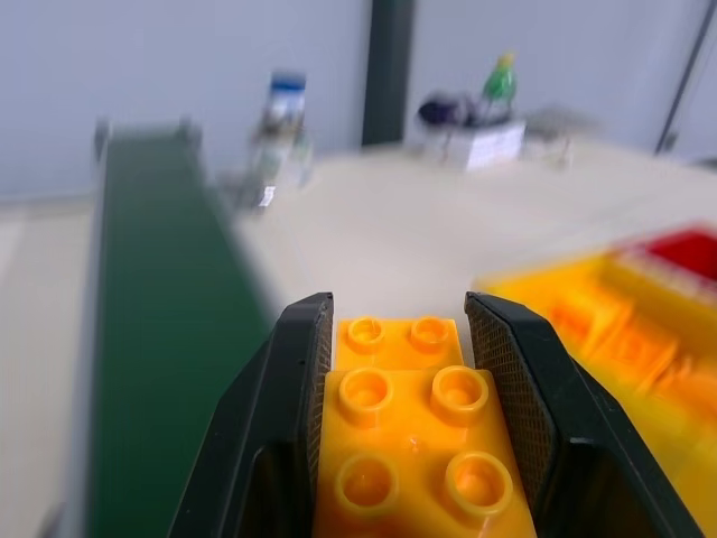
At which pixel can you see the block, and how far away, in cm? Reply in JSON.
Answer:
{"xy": [411, 438], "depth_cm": 7.3}

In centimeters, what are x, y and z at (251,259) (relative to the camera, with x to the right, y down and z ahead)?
(-6.2, -0.7, 26.1)

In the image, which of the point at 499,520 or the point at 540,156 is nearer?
the point at 499,520

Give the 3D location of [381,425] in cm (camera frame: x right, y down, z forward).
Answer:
(0.4, 2.6, 7.6)

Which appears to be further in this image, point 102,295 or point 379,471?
point 102,295

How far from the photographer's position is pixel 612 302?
0.907ft

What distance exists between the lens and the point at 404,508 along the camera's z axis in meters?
0.063

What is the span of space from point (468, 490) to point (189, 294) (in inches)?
7.38

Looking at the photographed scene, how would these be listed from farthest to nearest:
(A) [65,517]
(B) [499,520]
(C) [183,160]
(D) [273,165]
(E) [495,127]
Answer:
(E) [495,127] > (D) [273,165] > (C) [183,160] > (A) [65,517] > (B) [499,520]

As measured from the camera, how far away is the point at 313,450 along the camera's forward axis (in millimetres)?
67

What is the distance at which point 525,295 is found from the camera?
0.856 ft

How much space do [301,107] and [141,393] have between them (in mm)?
482

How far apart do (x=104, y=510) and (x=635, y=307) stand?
29.0cm

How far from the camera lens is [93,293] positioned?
222 mm

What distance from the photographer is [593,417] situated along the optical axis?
0.061 m

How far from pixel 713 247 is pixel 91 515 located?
41.8 centimetres

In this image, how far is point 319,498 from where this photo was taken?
0.066 meters

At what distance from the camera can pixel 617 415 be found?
62 millimetres
